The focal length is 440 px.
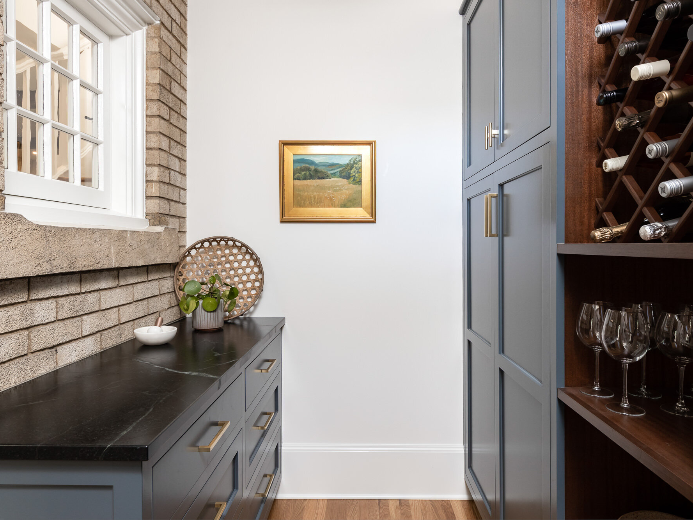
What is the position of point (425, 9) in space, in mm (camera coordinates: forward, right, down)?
(2229, 402, -1279)

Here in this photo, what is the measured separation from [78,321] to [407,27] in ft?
6.56

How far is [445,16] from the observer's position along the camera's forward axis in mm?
2236

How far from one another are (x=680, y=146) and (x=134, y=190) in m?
1.88

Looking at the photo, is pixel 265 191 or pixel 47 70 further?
pixel 265 191

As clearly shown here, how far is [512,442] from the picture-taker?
156 centimetres

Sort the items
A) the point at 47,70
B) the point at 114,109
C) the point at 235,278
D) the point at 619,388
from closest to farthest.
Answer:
the point at 619,388 < the point at 47,70 < the point at 114,109 < the point at 235,278

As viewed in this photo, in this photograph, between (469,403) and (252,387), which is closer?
(252,387)

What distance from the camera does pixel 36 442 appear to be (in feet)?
2.65

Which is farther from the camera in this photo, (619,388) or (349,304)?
(349,304)

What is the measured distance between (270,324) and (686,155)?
167 cm

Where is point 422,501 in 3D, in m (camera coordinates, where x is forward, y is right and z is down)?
(2.23, 0.39, 1.23)

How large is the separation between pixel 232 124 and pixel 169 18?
542mm

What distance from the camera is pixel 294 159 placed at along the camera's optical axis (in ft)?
7.38

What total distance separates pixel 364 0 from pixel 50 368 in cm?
214

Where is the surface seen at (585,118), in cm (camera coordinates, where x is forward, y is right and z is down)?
(114, 62, -37)

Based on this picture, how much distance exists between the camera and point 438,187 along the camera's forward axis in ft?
7.38

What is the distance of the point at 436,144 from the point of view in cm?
225

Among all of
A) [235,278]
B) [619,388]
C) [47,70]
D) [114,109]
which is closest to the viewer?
[619,388]

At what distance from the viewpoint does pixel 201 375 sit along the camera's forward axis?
124cm

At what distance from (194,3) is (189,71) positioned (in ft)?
1.17

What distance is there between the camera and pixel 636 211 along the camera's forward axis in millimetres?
921

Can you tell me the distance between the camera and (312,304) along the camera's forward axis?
2.27 metres
